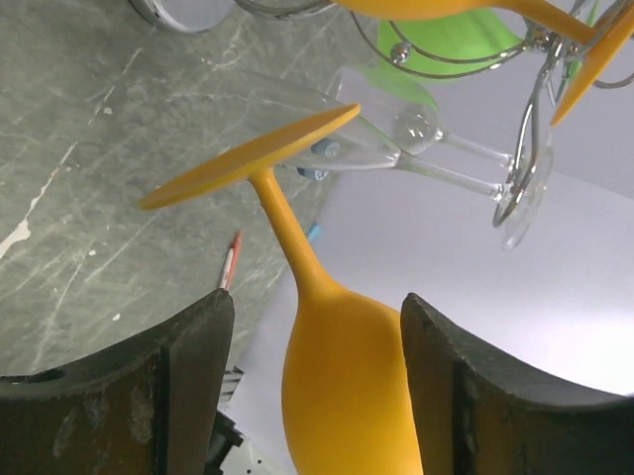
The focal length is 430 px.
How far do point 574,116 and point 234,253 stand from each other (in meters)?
0.639

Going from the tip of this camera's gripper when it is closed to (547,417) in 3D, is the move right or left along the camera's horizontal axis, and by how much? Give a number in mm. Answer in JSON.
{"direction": "right", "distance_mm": 25}

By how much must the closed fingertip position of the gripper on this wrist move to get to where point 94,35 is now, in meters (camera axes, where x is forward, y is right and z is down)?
(0.189, -0.173, -0.177)

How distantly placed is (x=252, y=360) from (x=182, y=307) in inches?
14.75

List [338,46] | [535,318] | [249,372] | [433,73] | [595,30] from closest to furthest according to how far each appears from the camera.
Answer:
1. [595,30]
2. [433,73]
3. [338,46]
4. [535,318]
5. [249,372]

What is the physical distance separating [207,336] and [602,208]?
992 mm

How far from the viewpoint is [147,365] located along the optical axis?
79 millimetres

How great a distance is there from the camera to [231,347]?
0.840 metres

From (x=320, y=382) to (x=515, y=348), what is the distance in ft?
2.694

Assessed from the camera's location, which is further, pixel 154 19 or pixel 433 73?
pixel 154 19

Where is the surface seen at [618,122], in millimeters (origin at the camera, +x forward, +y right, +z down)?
(700, 512, -196)

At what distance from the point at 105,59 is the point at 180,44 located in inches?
3.30

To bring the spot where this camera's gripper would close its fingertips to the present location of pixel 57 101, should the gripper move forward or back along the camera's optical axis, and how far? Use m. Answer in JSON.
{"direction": "forward", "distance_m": 0.187}

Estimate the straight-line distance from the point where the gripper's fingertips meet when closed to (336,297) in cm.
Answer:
0.9

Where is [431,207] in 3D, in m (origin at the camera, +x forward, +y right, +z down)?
(0.955, 0.258, -0.068)

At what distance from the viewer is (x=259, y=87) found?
557 mm

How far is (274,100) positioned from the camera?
603 millimetres

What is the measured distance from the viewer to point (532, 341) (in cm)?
83.0

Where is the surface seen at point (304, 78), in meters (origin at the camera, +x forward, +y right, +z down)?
(0.647, -0.018, -0.240)

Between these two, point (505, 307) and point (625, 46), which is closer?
point (625, 46)

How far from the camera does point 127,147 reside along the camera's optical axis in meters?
0.414

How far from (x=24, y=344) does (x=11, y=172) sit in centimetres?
17.3

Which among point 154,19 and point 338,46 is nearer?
point 154,19

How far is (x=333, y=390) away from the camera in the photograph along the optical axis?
0.441 ft

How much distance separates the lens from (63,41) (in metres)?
0.321

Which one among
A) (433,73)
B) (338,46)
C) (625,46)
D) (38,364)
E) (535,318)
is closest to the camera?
(433,73)

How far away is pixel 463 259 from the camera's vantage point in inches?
35.69
